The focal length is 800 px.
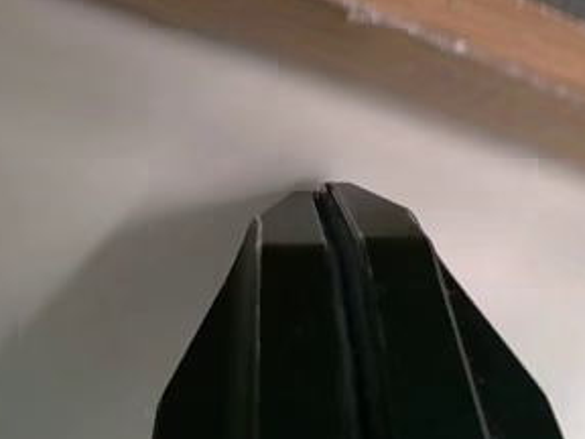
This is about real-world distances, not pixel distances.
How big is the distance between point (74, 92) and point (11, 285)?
0.023 m

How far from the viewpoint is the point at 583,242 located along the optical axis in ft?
0.430

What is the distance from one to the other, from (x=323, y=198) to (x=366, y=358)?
2.4 centimetres

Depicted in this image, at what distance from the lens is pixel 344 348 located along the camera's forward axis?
2.63 inches

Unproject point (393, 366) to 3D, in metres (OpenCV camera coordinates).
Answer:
(0.008, 0.011, 0.065)

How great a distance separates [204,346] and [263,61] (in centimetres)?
4.2

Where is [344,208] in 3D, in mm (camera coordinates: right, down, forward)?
(5, -1, 80)

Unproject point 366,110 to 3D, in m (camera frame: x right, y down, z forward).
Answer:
(0.010, -0.014, 0.105)

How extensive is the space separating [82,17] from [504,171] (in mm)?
67

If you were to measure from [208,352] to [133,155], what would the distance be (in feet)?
0.118

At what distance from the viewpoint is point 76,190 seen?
96 millimetres

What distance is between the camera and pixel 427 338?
6.8 cm

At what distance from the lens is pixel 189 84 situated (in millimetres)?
97

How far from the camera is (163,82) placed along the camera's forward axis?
3.78 inches

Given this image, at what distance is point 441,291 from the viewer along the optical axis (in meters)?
0.072

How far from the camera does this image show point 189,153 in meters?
0.098

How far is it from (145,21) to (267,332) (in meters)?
0.045

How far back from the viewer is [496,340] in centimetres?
7.2
